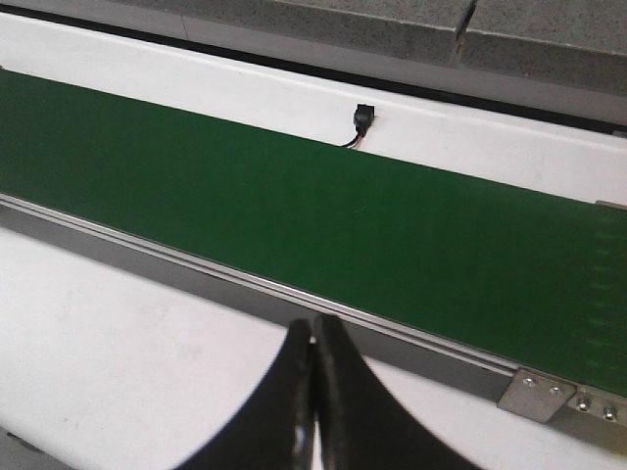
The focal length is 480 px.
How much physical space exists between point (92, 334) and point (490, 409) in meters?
0.321

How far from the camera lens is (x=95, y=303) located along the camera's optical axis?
1.406 feet

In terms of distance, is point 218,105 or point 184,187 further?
point 218,105

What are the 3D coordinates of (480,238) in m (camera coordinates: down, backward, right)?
(0.011, -0.357, 0.125)

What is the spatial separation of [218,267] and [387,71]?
0.334m

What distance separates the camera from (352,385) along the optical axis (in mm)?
81

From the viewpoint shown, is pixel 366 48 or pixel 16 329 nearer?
pixel 16 329

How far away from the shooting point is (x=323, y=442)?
90mm

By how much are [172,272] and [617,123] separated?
467 millimetres

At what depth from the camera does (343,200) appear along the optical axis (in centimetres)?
39.0

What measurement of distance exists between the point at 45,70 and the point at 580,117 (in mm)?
672

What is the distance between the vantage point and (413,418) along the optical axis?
7.3 centimetres

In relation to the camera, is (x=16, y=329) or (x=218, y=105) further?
(x=218, y=105)

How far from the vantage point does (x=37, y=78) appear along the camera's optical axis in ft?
1.749

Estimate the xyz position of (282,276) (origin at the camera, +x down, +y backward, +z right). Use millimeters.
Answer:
(38, -350, -20)

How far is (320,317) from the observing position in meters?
0.111

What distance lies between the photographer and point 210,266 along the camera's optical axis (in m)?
0.368
